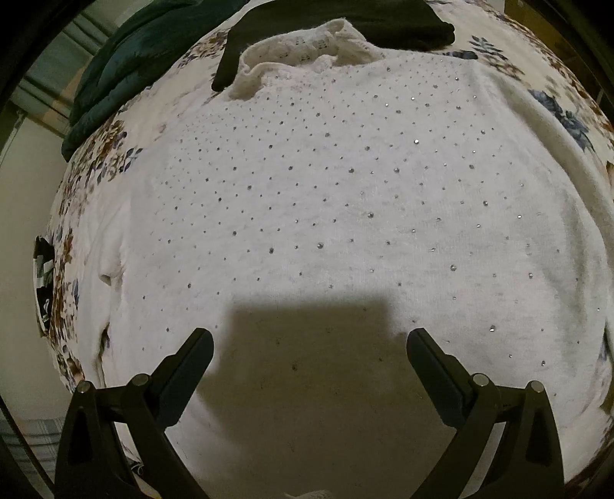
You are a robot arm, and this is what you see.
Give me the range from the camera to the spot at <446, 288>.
12.9 cm
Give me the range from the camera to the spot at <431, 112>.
15.3 cm
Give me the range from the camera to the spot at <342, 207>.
15.7 cm
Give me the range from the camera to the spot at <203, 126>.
22.7 cm
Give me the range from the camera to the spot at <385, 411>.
12.5 cm
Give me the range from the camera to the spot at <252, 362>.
15.5 cm
